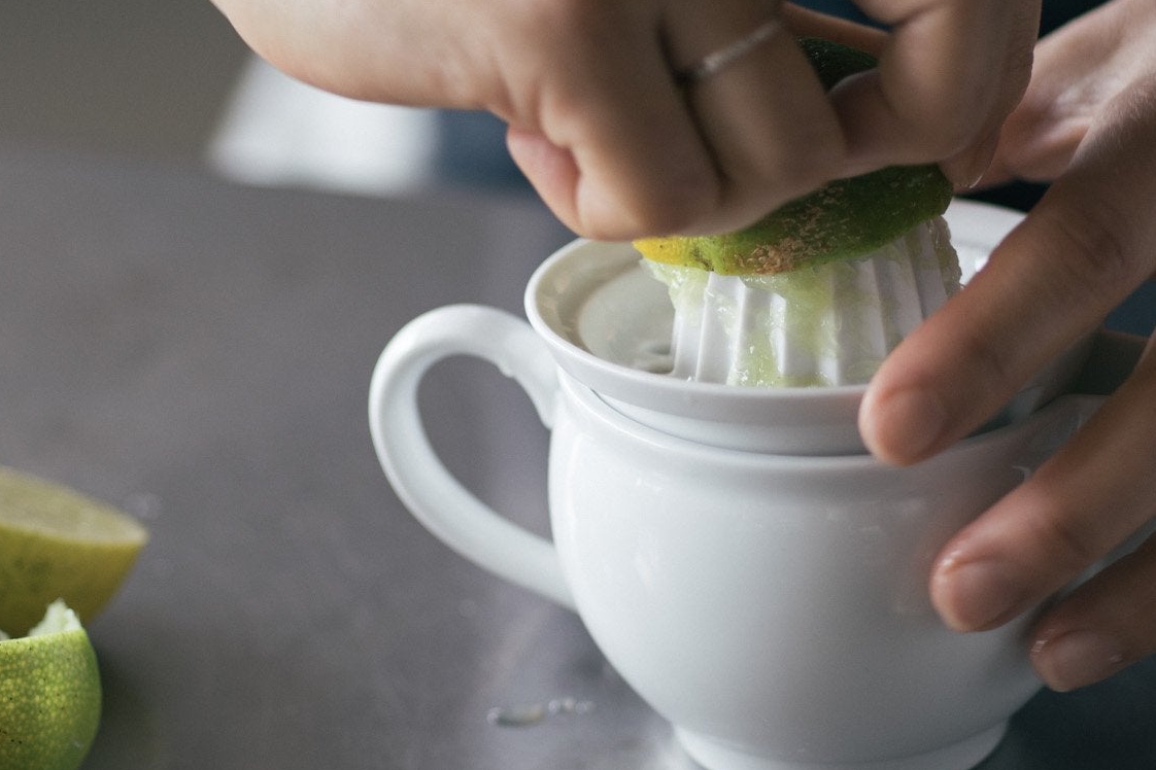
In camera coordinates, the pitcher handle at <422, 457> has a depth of 0.438 m.
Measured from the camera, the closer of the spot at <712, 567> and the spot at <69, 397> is the spot at <712, 567>.
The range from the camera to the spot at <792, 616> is 0.388 m.
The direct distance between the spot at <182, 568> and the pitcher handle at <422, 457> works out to 0.077 m.
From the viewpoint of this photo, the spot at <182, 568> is 0.496 m away.
